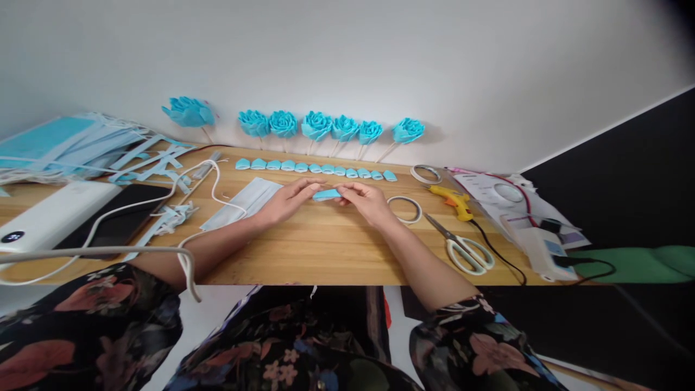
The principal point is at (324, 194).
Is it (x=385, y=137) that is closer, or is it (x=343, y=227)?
(x=343, y=227)

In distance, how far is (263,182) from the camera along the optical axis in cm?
37.6

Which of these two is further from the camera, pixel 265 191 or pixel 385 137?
pixel 385 137

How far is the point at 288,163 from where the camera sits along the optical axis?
16.87 inches

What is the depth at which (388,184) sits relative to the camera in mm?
448

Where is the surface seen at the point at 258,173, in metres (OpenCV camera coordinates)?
(-0.153, -0.065, 0.393)

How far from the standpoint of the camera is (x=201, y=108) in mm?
314

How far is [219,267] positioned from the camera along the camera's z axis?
26.2 cm

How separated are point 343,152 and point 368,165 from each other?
0.282 ft

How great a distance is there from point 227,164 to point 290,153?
0.530ft

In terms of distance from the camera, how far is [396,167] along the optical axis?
1.652ft

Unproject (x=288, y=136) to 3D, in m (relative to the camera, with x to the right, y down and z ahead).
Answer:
(-0.080, -0.170, 0.375)

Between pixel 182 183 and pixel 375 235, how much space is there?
40.7cm

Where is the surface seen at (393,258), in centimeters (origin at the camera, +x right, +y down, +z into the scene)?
(12.7, 15.4, 31.1)

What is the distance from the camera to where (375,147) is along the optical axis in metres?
0.456

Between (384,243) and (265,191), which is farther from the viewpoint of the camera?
(265,191)

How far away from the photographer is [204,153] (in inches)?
16.03

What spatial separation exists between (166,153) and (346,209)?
1.395 ft

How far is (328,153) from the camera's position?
18.81 inches

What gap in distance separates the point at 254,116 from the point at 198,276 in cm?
37.4

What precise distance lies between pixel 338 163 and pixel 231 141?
0.287m
